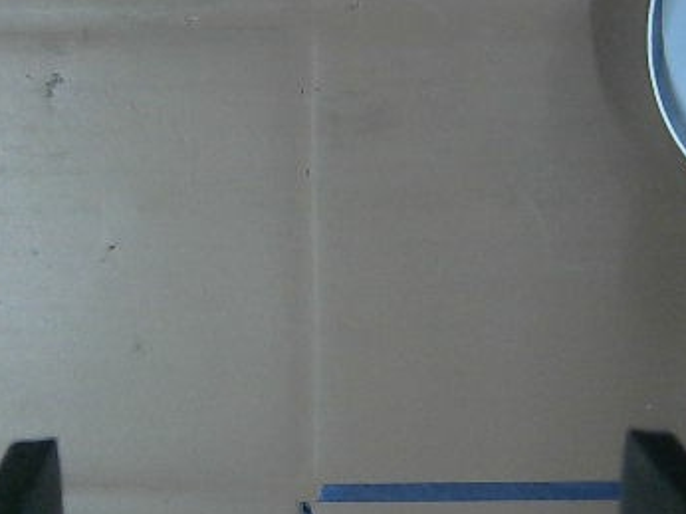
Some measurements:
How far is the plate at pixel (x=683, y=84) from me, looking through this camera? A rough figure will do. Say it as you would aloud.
forty-one centimetres
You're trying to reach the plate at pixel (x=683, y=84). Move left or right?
right
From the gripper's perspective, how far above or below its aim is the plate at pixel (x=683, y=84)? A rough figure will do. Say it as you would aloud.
five centimetres up
